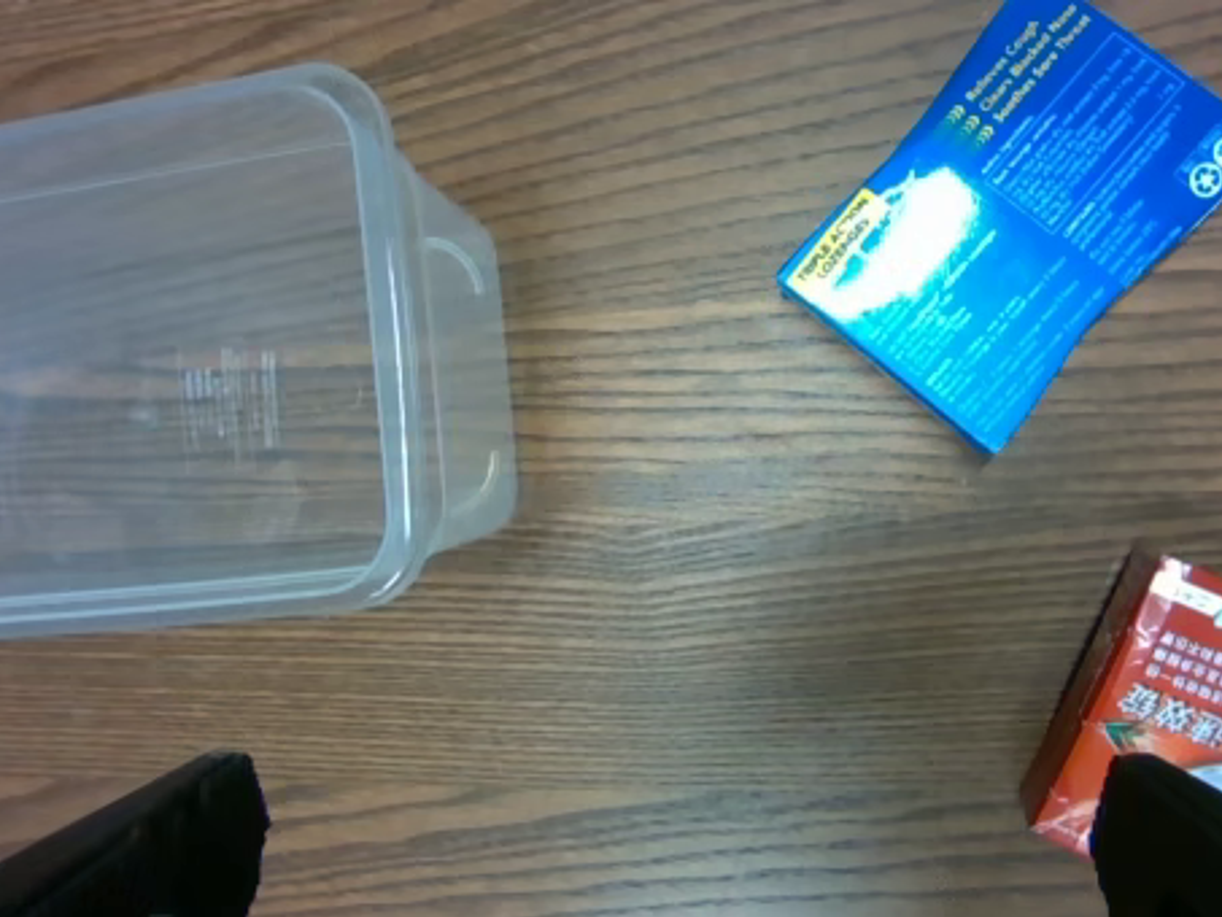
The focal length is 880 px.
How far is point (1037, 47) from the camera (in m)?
0.240
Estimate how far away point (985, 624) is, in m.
0.274
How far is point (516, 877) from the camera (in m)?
0.307
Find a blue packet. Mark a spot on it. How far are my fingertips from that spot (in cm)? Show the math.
Where the fingertips would meet: pixel (664, 803), depth: about 9.5 cm
Blue packet: pixel (1072, 157), depth: about 23.7 cm
Ahead = object depth - fingertip depth = 23.7 - 9.5 = 14.2 cm
Right of the fingertips: about 11.1 cm
Down from the fingertips: about -12.3 cm
Total distance = sqrt(ahead^2 + right^2 + down^2) = sqrt(14.2^2 + 11.1^2 + (-12.3)^2) = 21.8 cm
